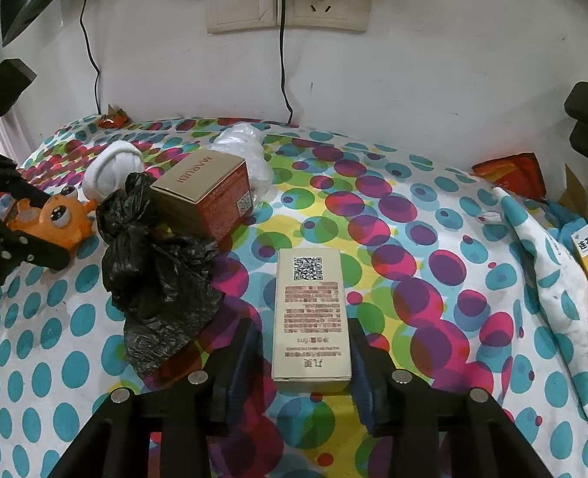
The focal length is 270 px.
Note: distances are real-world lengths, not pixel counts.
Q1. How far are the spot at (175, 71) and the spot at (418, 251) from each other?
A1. Roughly 341 mm in a straight line.

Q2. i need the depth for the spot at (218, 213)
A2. Roughly 147 mm.

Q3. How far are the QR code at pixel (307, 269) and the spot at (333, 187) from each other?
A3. My estimate is 105 mm.

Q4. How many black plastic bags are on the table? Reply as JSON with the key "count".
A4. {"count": 1}

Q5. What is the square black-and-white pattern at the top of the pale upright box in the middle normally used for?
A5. Scanning with a phone or reader

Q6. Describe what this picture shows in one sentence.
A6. Black gripper fingers reach toward a pale box with reddish printing on a table covered in a colourful dotted cloth, with a black plastic bag, a brown box, an orange toy-like object and other items around it.

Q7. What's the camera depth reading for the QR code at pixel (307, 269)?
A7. About 115 mm from the camera.

